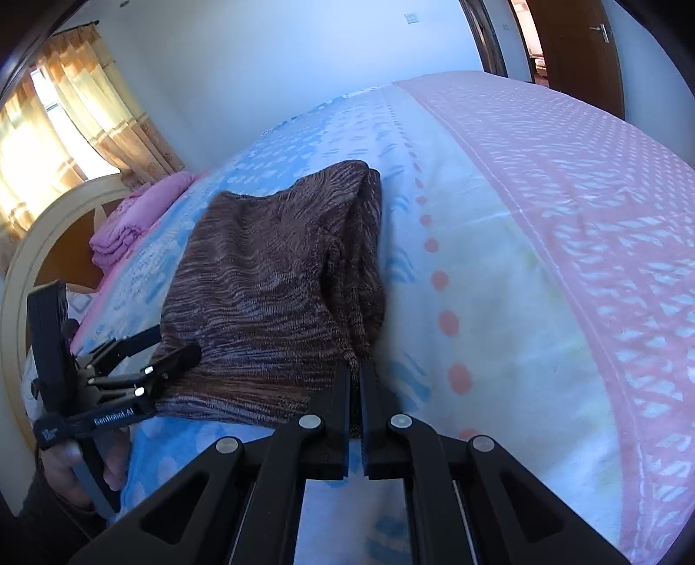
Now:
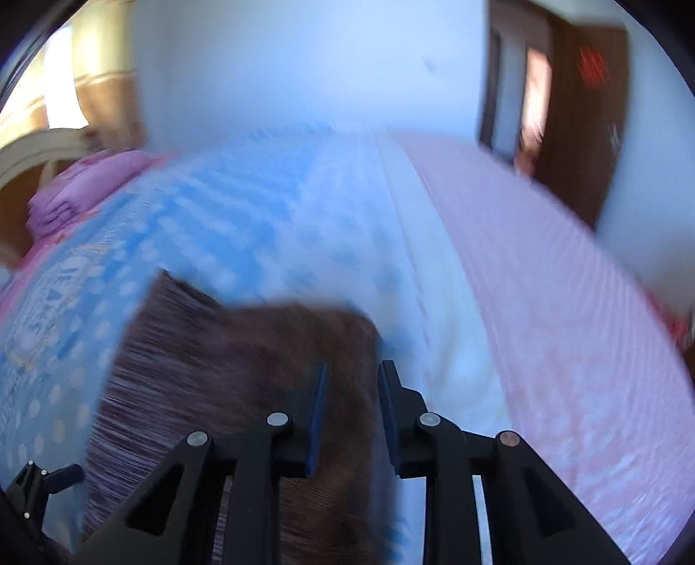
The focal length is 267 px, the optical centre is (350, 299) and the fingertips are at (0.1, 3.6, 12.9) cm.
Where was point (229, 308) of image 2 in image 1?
[276, 198]
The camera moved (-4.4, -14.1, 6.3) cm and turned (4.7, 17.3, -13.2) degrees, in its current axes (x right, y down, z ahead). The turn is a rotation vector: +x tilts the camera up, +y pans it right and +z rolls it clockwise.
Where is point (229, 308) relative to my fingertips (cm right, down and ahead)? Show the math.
Match in image 1: (276, 198)
Lens distortion: too large to triangulate
Estimated depth ≈ 22.4 cm
Right of the camera ≈ -10.9 cm
Down from the camera ≈ 0.8 cm
Offset = (right, down, depth) - fingertips = (-10.9, 0.8, 22.4) - (0.1, 3.6, 12.9) = (-11.0, -2.8, 9.5) cm
If I closed now, would that point be between the fingertips? no
